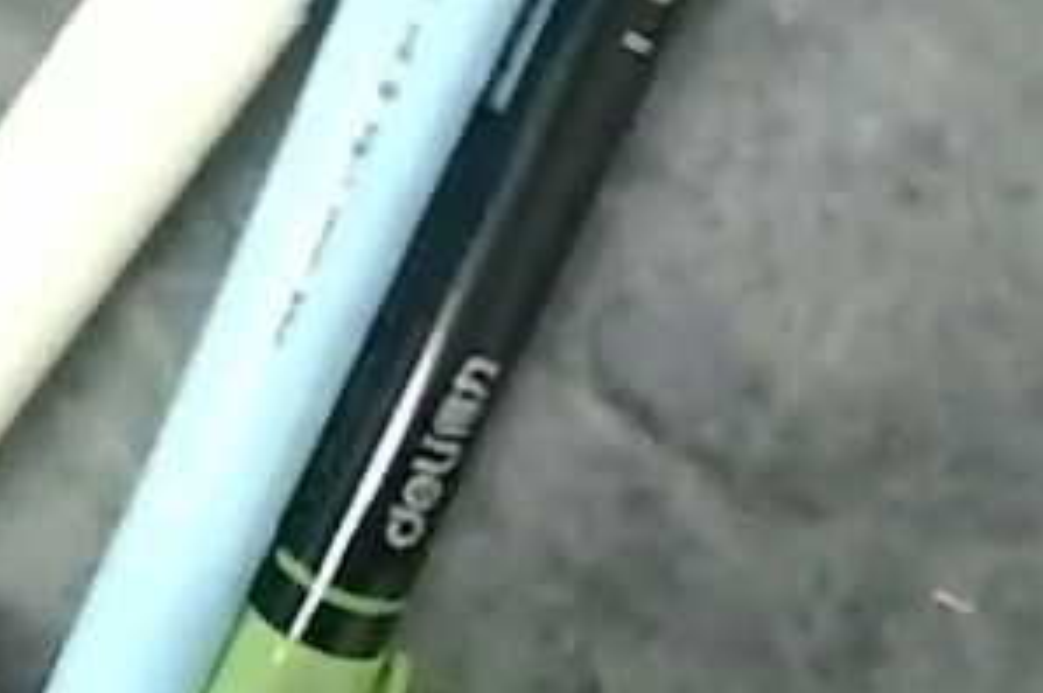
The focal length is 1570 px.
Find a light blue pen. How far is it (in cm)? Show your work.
Pixel: (327, 285)
Endpoints: (234, 256), (374, 321)
Apparent span = sqrt((374 - 234)**2 + (321 - 256)**2) = 154 px
Physical span ~ 1.1 cm
Distance = focal length * physical span / apparent span = 1570 * 1.1 / 154 = 11.2 cm
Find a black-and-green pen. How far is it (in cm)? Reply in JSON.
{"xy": [572, 201], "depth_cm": 10.9}
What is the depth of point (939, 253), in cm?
11.6
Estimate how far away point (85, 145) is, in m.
0.107
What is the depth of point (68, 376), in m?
0.118
